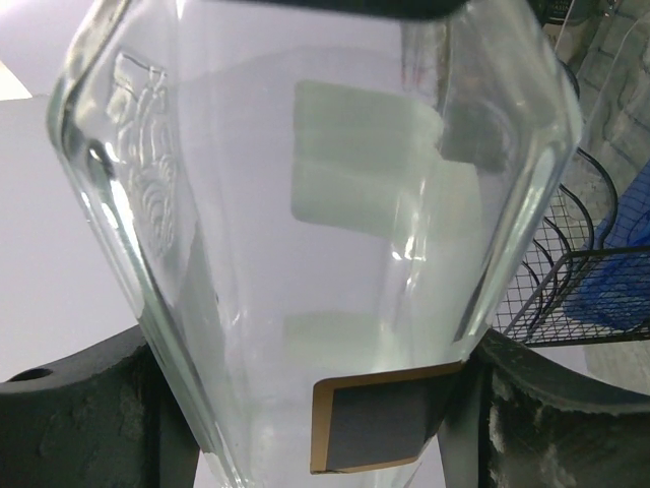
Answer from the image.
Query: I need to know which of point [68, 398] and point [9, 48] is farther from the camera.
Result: point [9, 48]
